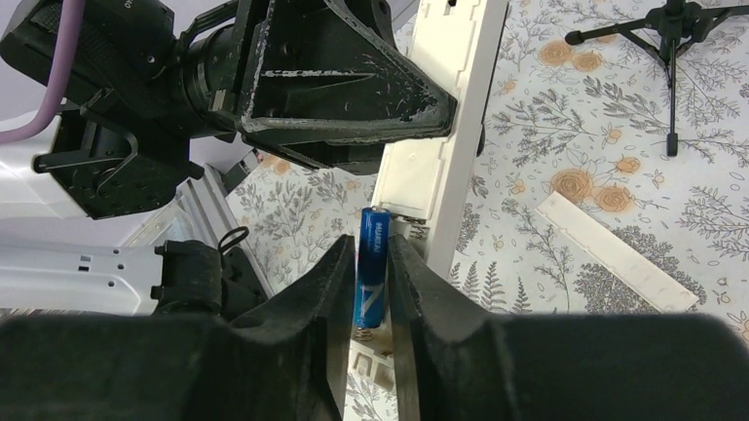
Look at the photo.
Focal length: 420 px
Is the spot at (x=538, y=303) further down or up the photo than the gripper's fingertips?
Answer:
down
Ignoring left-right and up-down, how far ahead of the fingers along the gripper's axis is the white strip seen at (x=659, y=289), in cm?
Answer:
8.1
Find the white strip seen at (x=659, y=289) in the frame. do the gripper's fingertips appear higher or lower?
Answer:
higher
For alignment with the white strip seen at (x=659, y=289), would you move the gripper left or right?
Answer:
right
